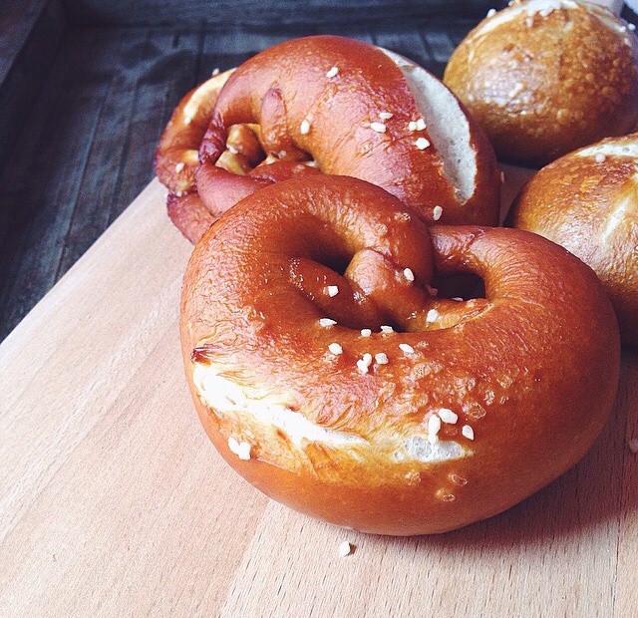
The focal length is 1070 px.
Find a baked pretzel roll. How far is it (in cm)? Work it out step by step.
Location: (390, 358)
Edge pixels: (183, 307), (608, 409)
Apparent size = √((608 − 183)² + (409 − 307)²) = 437 px
Actual size ≈ 11.0 cm
Distance from the camera = focal length × actual size ÷ apparent size = 1070 × 11.0 ÷ 437 = 26.9 cm
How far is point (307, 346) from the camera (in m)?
0.267
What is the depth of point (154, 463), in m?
0.306
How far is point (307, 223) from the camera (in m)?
0.293
